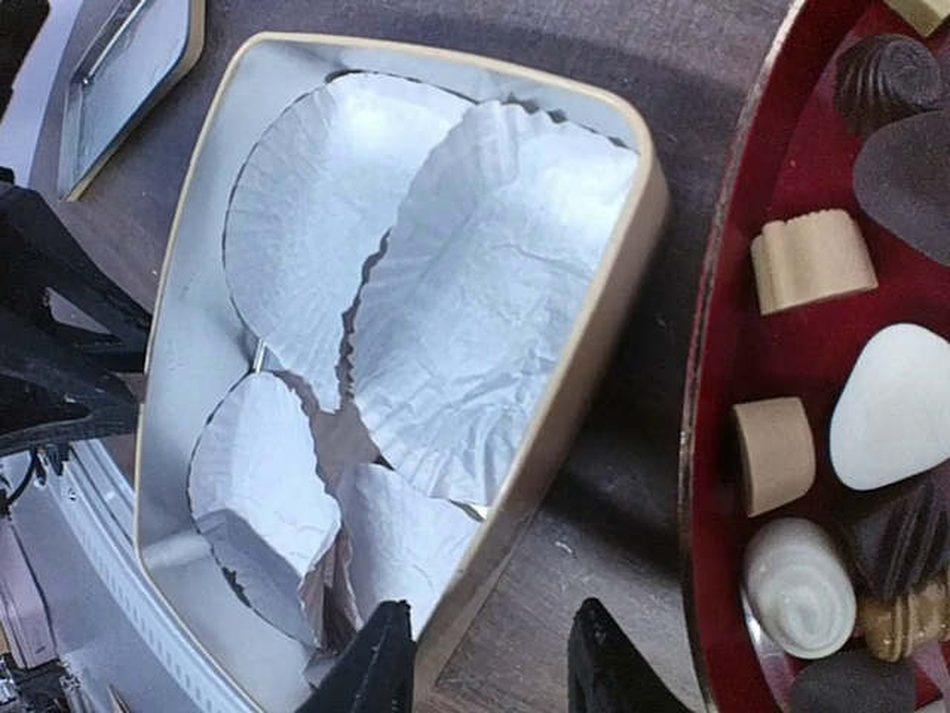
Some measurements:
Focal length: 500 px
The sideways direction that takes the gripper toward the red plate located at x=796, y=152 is right.
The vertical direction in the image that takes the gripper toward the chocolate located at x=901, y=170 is up.
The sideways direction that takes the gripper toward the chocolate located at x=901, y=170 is right.
